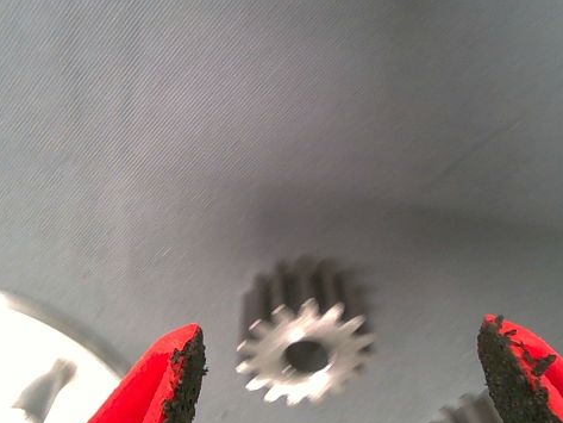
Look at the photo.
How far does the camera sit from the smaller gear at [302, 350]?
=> around 14.6 cm
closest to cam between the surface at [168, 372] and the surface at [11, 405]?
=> the surface at [168, 372]
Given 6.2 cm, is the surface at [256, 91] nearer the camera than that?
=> no
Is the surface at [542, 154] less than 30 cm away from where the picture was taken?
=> yes
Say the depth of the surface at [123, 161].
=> around 14.0 cm
